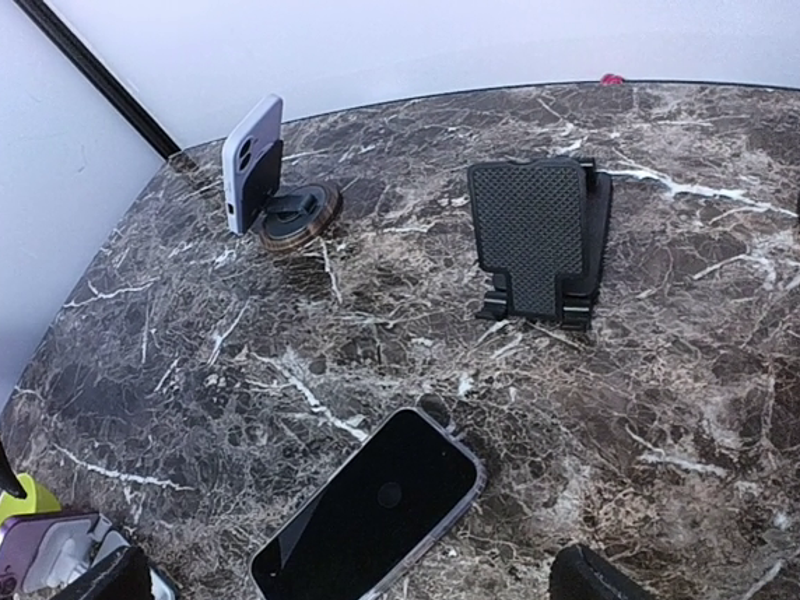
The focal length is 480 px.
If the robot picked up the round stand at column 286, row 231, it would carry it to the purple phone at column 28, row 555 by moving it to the left in the frame.
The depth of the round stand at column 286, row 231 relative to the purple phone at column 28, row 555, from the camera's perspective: farther.
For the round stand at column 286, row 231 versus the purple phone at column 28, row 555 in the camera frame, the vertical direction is up.
